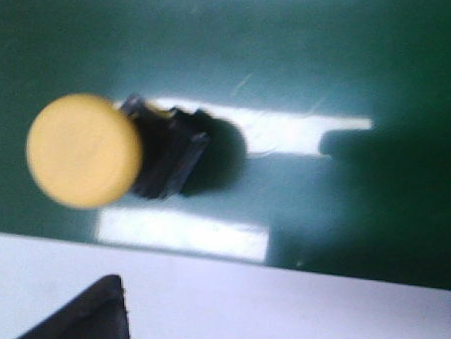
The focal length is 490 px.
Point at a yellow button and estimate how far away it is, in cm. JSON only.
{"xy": [84, 152], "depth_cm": 17.2}
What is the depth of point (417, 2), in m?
0.211
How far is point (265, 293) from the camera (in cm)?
29.8
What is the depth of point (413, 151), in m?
0.214
